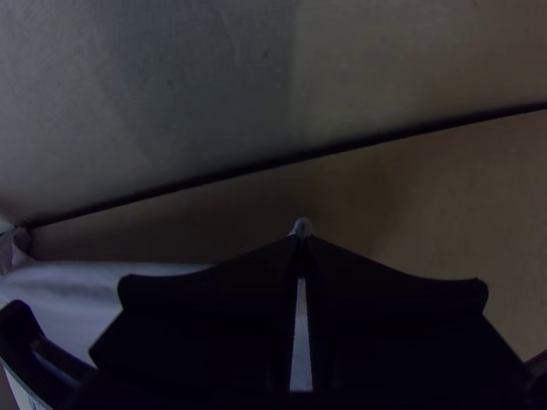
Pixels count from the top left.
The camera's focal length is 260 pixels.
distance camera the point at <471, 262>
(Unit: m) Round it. ~0.13 metres.
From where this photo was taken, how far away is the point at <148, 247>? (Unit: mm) ~200 millimetres.
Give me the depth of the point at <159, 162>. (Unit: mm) ~190 millimetres.
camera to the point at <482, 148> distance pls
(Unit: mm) ~147 millimetres.
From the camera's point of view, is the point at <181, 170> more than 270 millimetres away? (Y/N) N.
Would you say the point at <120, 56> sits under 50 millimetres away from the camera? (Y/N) N.
